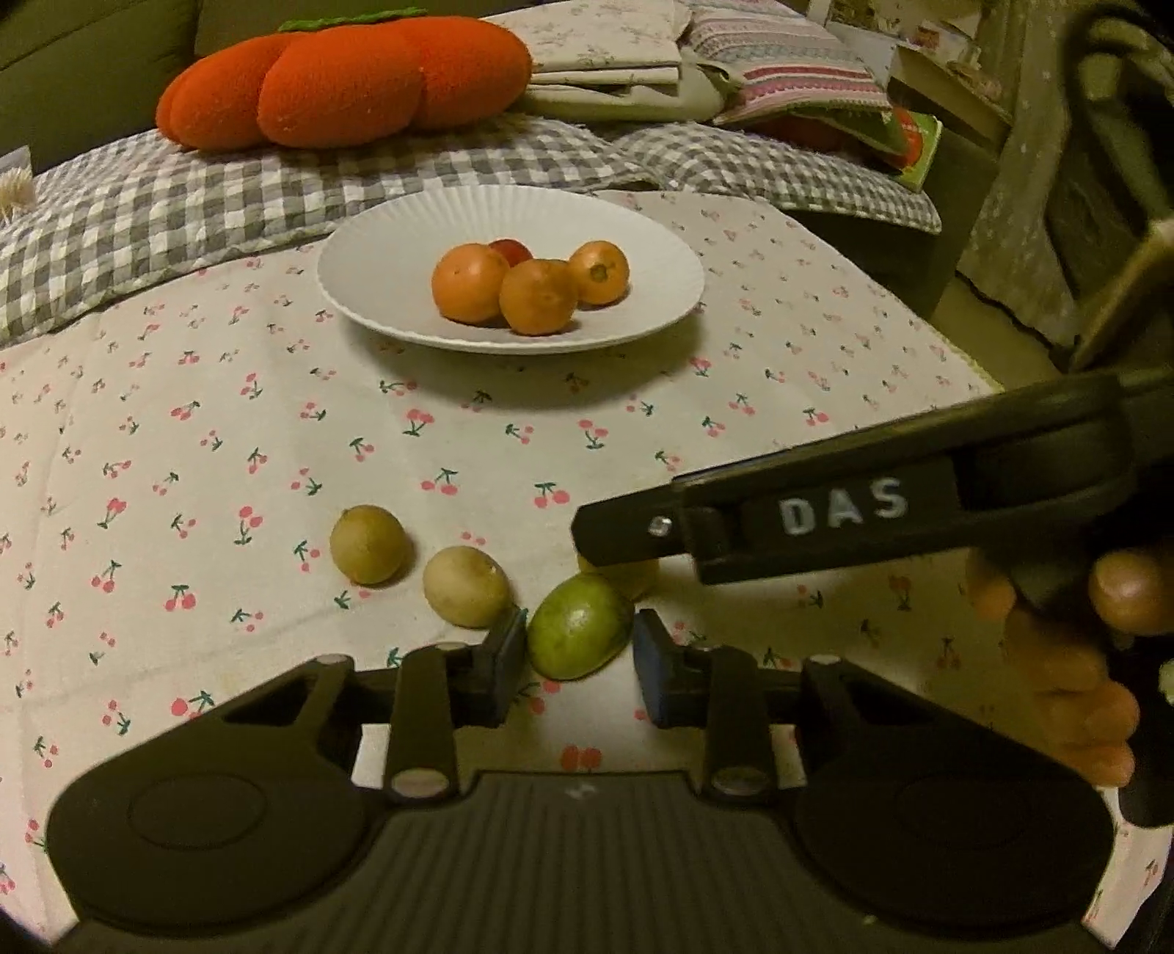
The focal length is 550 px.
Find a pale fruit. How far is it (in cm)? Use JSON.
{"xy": [465, 585], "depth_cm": 16.0}
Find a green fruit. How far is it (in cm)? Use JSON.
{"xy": [579, 624], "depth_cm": 14.7}
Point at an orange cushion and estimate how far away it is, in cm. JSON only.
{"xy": [344, 80], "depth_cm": 27.9}
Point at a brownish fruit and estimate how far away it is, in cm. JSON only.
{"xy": [368, 545], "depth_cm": 16.6}
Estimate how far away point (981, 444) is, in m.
0.070
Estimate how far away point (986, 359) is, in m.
1.275
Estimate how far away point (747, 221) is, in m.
0.439
